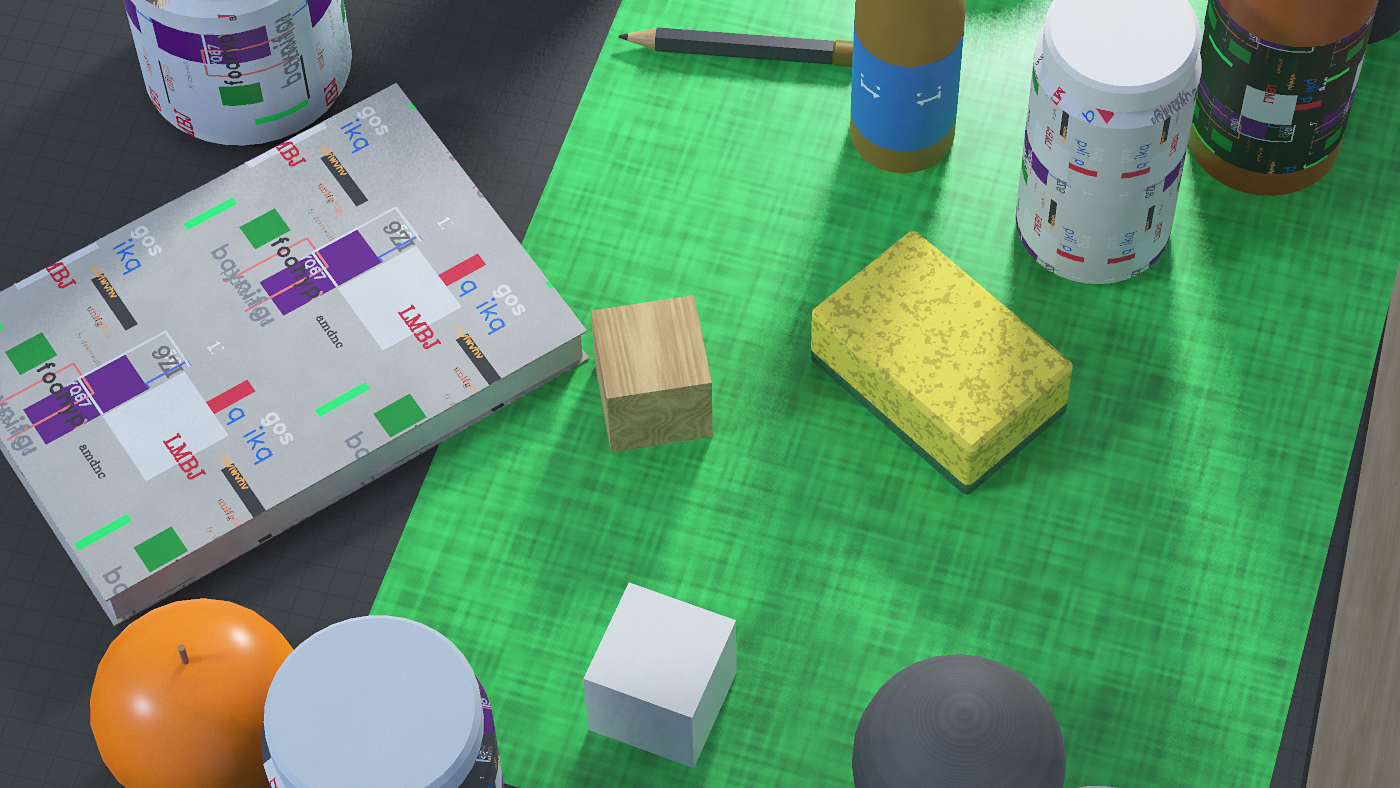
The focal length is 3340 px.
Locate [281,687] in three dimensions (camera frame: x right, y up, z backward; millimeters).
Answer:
(-134, -94, -1073)

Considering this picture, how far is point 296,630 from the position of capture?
123.1cm

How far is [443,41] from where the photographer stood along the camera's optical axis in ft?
4.503

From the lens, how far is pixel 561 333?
4.176ft

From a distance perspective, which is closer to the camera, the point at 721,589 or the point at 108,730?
the point at 108,730

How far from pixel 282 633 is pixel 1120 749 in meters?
0.309

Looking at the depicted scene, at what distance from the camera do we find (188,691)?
1142 mm

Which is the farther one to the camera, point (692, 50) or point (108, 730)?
point (692, 50)

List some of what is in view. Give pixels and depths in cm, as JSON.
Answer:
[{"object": "pencil", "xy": [745, 45], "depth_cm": 135.7}, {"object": "cube", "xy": [661, 674], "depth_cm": 117.4}]

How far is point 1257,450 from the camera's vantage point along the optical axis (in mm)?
1266

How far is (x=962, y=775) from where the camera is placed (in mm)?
1122

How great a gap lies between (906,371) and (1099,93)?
12.8cm

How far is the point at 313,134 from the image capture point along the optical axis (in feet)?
4.341

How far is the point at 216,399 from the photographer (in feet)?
4.132

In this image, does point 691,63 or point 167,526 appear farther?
point 691,63

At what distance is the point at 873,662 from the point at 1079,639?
7.6 cm

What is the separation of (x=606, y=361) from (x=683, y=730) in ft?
0.491

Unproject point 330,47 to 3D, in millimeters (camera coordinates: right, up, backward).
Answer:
(-146, 137, -1324)
